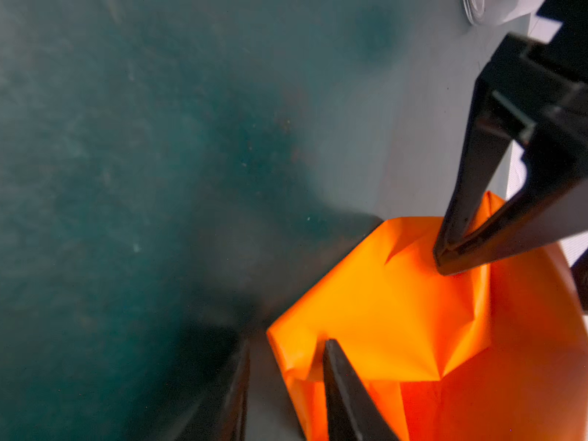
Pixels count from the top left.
How distant is the spot at (x=397, y=68) from the spot at (x=52, y=293)?
[1] 12 cm
[2] 6 cm
[3] 21 cm
[4] 39 cm
3
Which lies at the greater depth: the spot at (x=124, y=335) or the spot at (x=411, y=222)?
[1] the spot at (x=124, y=335)
[2] the spot at (x=411, y=222)
2
The spot at (x=397, y=68) is how far from the camera?
[1] 49 cm
[2] 18 cm
[3] 11 cm
[4] 29 cm
2
What depth would a depth sensor at the camera report for the spot at (x=494, y=75)?
[1] 17 cm
[2] 11 cm
2
How far apart are the spot at (x=124, y=335) and the spot at (x=221, y=129) in real space, point to point?
[1] 14 cm
[2] 7 cm
2
How far away from the viewer does the spot at (x=559, y=184) sit?
[1] 9 cm
[2] 5 cm
1
